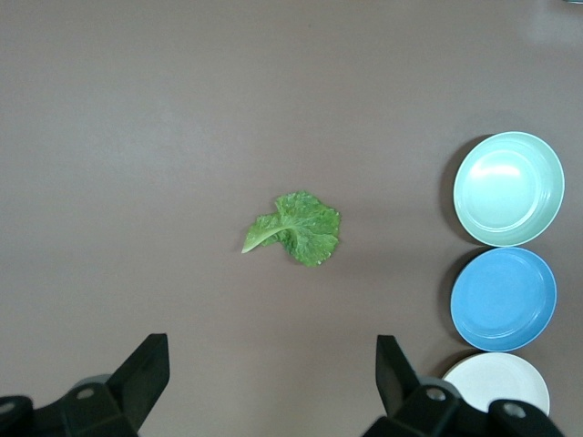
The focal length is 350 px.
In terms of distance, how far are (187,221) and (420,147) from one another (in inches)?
16.59

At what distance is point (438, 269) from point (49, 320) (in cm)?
69.8

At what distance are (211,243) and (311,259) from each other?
173 millimetres

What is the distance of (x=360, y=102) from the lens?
1.943 feet

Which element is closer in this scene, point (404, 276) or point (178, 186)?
point (178, 186)

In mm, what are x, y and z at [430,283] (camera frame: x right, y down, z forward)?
(249, 112, 644)

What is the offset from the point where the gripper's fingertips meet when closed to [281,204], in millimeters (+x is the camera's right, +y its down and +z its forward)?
(-11, -93, 435)

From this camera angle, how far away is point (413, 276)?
64.1cm

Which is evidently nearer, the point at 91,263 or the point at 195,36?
the point at 195,36

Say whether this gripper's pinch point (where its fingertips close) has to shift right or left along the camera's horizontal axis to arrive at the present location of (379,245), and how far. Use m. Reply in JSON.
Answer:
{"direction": "right", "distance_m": 0.161}

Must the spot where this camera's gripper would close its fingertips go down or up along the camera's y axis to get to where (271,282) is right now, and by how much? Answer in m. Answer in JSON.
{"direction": "down", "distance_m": 0.045}

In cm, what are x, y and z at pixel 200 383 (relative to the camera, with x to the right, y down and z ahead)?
(-17.2, 29.7, 64.6)

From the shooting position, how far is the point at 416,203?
622mm

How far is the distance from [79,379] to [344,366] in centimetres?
48.3

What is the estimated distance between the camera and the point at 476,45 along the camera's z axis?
0.590m

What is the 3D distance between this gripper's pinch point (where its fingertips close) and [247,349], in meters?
0.512

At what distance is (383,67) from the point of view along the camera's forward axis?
587 mm

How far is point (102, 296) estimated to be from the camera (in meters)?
0.613

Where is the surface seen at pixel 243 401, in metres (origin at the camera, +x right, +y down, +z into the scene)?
(-0.095, 0.334, 0.656)

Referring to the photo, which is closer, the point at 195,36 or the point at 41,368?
the point at 195,36

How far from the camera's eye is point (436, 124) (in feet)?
1.984

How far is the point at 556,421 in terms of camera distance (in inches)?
27.45

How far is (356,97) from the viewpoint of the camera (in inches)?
23.25

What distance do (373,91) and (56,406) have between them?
0.595 m

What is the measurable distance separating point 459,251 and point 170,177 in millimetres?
526
